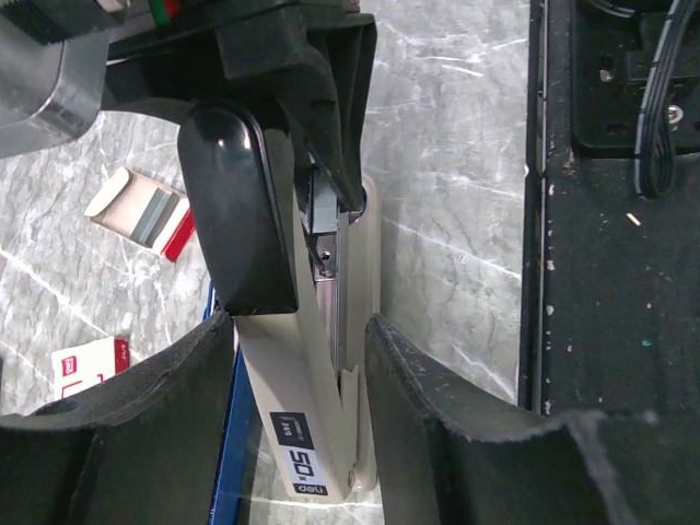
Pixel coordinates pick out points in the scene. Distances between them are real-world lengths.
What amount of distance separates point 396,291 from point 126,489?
17.6cm

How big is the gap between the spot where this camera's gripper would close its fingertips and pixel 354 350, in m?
0.071

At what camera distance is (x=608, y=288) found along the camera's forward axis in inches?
8.16

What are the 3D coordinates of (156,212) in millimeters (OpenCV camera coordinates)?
(-115, -30, 273)

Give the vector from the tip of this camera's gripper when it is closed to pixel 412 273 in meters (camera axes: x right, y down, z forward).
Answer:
(0.046, -0.013, 0.082)

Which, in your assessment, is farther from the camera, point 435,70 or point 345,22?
point 435,70

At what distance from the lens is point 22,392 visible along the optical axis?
0.841 ft

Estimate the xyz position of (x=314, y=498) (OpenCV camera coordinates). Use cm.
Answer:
(-1.4, 9.4, 18.6)

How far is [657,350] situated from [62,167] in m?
0.361

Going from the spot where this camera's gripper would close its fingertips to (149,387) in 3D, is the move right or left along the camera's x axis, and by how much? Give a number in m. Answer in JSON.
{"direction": "left", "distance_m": 0.020}

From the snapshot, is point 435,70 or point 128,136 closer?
point 435,70

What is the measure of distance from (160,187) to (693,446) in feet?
0.955

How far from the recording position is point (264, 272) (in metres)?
0.138

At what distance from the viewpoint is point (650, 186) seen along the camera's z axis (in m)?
0.211

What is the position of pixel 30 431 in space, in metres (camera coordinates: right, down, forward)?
(-0.029, 0.015, 0.041)

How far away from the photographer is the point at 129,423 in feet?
0.209

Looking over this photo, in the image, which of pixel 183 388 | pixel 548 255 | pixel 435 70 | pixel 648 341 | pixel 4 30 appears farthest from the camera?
pixel 435 70

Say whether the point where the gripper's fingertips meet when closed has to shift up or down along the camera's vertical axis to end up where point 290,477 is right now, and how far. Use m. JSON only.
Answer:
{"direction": "down", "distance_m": 0.066}

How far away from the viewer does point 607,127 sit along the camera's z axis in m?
0.228

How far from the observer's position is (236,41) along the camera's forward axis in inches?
4.39

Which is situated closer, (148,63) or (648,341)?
(148,63)

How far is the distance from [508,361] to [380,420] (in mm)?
120

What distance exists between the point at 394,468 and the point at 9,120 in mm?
88

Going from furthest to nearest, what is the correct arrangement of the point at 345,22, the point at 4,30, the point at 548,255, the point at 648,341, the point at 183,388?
the point at 548,255 → the point at 648,341 → the point at 345,22 → the point at 183,388 → the point at 4,30

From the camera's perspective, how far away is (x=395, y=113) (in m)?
0.268

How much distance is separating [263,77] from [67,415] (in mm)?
97

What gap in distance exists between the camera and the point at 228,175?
12.8cm
